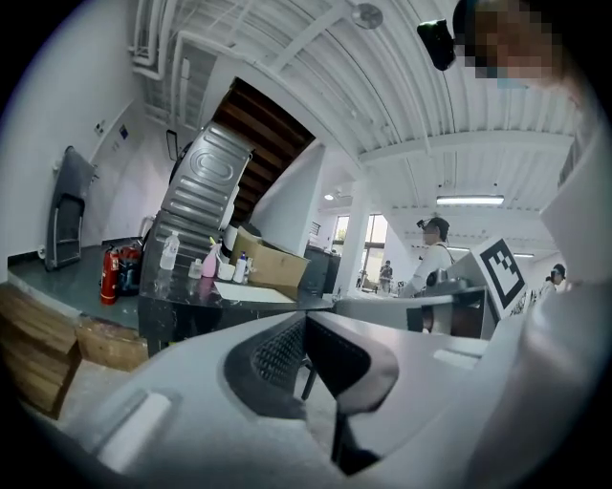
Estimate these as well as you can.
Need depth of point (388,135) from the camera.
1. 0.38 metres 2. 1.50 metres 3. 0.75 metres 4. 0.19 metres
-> 2
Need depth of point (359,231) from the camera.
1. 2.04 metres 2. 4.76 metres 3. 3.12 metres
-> 1
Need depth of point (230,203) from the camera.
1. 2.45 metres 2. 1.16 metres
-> 2
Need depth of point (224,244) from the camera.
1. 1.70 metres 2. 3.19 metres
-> 1
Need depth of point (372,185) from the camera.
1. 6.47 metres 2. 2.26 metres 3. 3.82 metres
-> 2
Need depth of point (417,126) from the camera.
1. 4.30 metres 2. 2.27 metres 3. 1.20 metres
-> 3
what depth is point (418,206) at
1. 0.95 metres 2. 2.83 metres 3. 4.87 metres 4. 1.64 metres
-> 2
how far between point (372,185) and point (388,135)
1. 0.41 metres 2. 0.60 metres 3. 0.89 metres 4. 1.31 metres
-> 3
